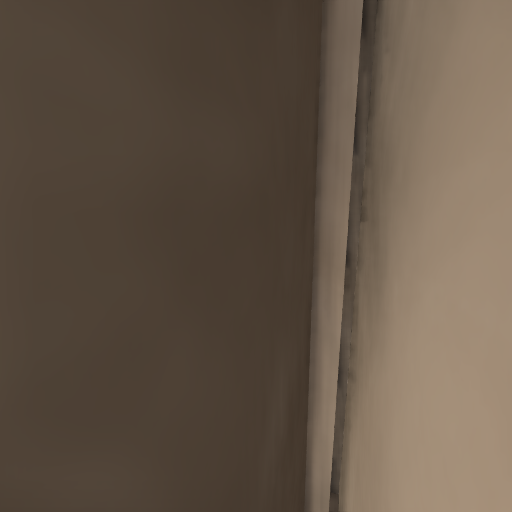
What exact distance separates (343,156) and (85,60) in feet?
3.46

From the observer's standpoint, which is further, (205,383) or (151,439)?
(205,383)

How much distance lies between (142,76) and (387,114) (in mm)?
586

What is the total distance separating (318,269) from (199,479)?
101.3cm

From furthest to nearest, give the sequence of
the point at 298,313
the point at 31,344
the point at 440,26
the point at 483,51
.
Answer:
the point at 298,313, the point at 440,26, the point at 483,51, the point at 31,344

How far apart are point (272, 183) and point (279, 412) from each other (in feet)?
1.47

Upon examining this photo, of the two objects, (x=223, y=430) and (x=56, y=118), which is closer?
(x=56, y=118)

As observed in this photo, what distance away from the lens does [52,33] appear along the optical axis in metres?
0.10

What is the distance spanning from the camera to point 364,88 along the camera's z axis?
114.4 centimetres

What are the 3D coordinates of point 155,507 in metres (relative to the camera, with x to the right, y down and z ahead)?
(-0.059, 0.148, 0.184)

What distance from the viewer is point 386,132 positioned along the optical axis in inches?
23.93

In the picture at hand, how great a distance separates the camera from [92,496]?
13.4 centimetres

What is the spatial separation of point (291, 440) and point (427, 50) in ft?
2.92

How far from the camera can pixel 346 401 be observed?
150.2 cm

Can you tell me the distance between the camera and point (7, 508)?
0.10 metres

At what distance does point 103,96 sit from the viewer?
12.6 centimetres

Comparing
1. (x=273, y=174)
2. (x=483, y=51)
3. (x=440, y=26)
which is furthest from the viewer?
(x=273, y=174)

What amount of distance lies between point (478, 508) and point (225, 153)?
0.27m

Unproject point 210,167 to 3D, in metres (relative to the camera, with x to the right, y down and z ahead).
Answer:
(-0.034, -0.065, 0.231)

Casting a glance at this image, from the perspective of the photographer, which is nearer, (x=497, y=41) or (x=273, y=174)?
(x=497, y=41)

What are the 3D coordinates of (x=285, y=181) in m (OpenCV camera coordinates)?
(0.050, -0.127, 0.532)

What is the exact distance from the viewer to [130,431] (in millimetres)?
157

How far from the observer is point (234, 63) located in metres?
0.27
